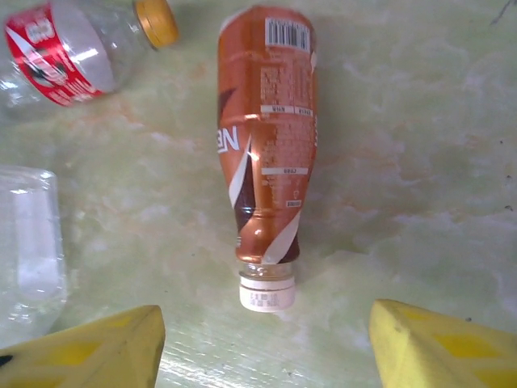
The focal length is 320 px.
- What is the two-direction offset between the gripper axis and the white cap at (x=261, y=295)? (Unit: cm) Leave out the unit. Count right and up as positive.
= [-0.1, -4.9]
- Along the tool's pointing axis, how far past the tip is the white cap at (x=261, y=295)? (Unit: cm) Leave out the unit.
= 6.3
